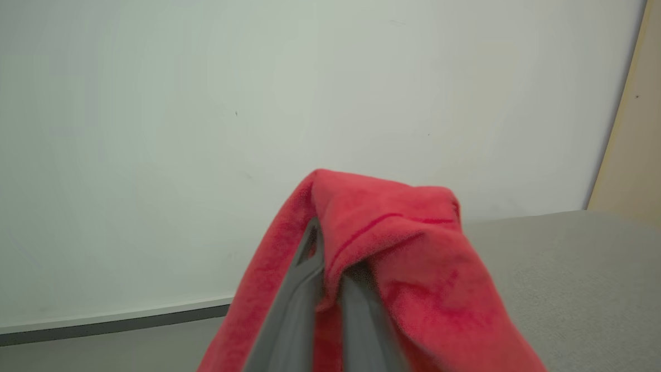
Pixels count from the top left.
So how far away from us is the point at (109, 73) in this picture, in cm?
Looks like 58.5 cm.

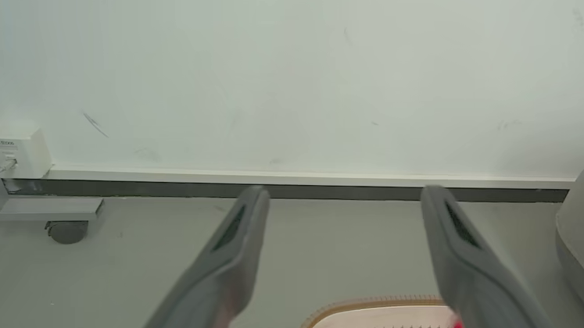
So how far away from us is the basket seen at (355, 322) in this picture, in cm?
Looks like 47.5 cm.

